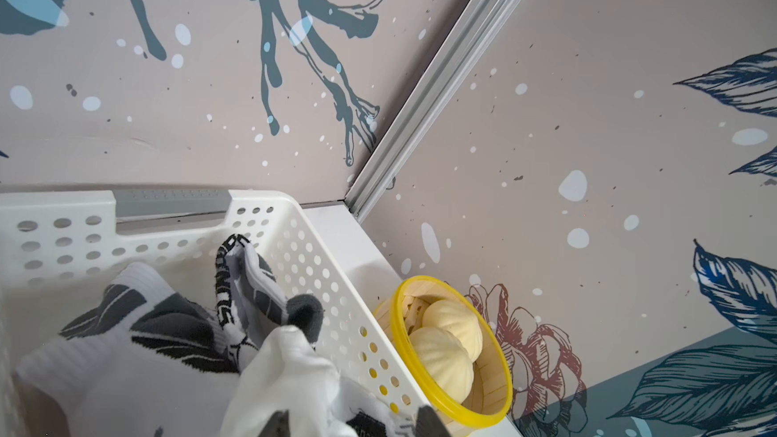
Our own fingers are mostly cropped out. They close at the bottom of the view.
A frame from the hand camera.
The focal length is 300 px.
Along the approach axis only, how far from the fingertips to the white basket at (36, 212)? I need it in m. Approximately 0.096 metres.
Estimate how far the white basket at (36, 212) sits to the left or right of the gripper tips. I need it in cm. About 17.6 centimetres left.
